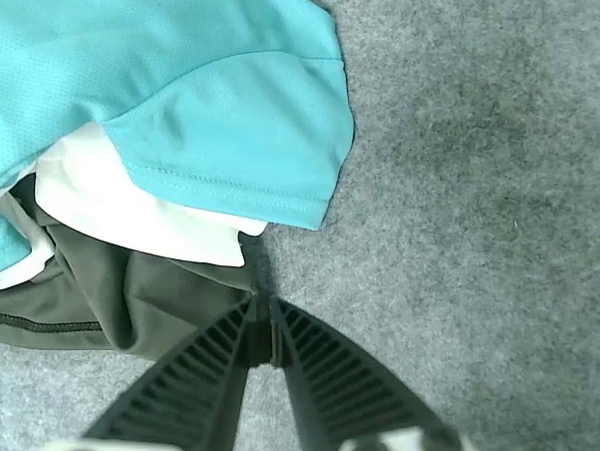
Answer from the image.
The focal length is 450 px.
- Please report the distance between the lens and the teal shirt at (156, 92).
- Roughly 17.9cm.
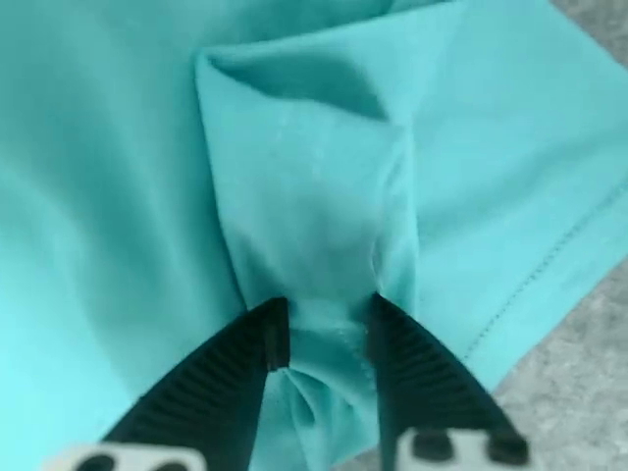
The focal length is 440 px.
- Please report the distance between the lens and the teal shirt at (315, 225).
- Roughly 11.8cm.
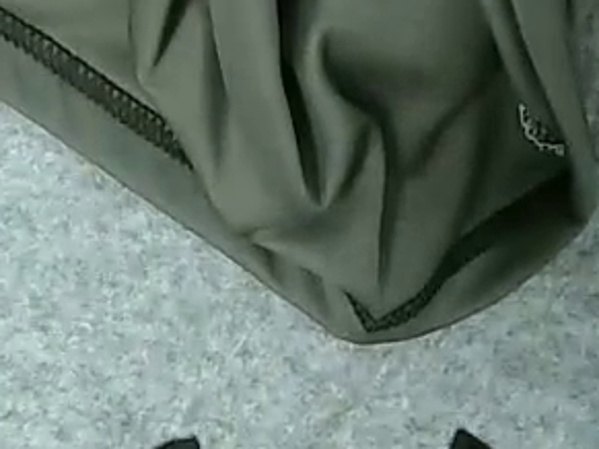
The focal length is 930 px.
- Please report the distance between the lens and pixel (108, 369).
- Roughly 22.4cm.
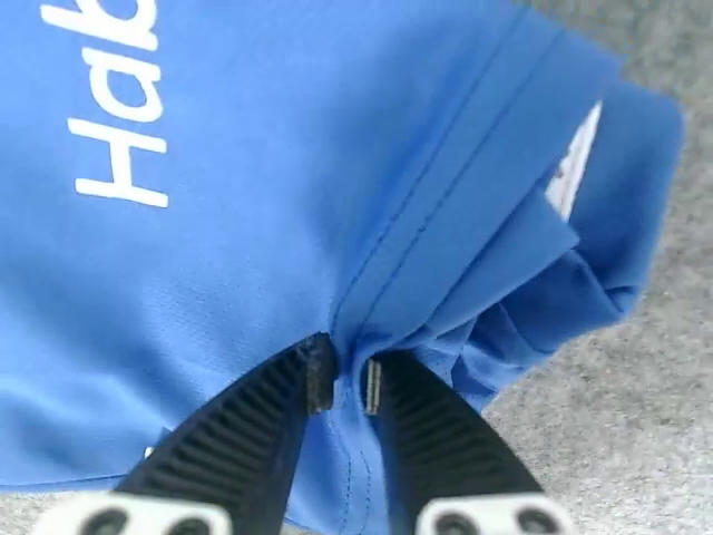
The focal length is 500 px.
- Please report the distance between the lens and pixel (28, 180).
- Roughly 12.4cm.
